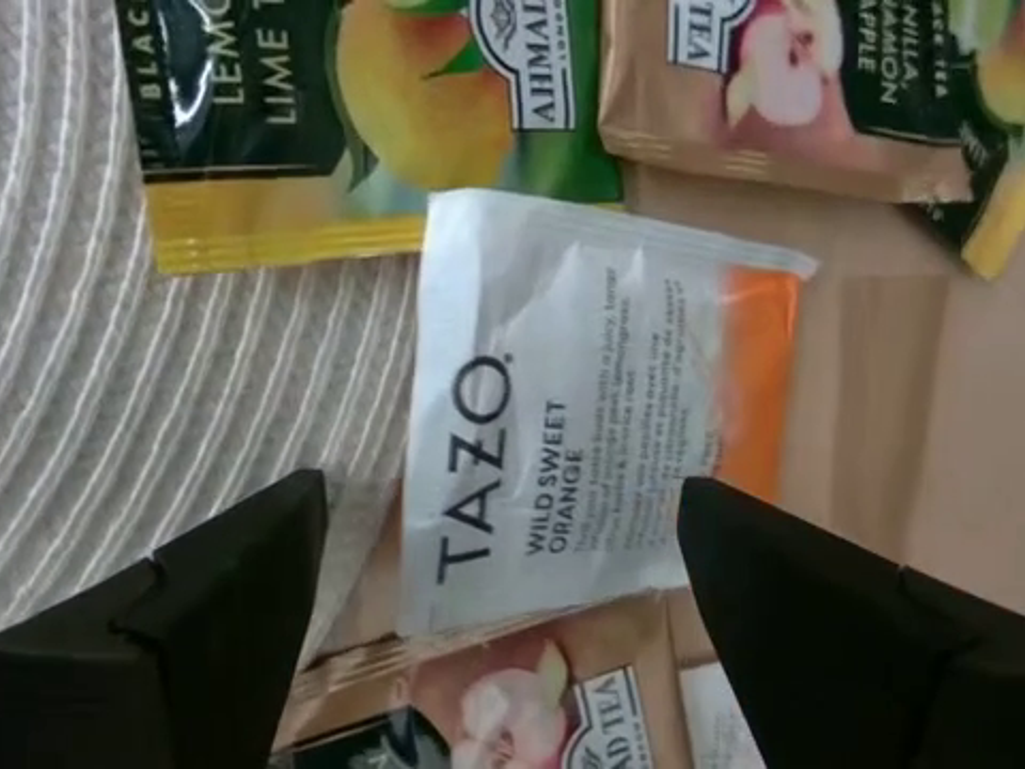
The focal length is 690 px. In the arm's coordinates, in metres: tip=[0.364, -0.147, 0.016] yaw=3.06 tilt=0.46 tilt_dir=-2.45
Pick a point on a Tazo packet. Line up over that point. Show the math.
Tazo packet: pixel (588, 428)
Where the gripper would land: (517, 511)
Error right in the picture ≈ 0.011 m
Error up in the picture ≈ 0.013 m
Picture right, in the arm's axes = (cos(yaw), sin(yaw)) = (cos(3.06), sin(3.06)) = (-0.997, 0.082)
Picture up, in the arm's axes = (-sin(yaw), cos(yaw)) = (-0.082, -0.997)
Move = error right * picture right + error up * picture up = 0.011 * (-0.997, 0.082) + 0.013 * (-0.082, -0.997) = (-0.012, -0.012) m
New position = tip + move = (0.364, -0.147) + (-0.012, -0.012) = (0.352, -0.159) m
Length of the move = sqrt((-0.012)^2 + (-0.012)^2) = 0.017 m
Lined up before moving (within 0.02 m)? 0.017 < 0.02, so yes
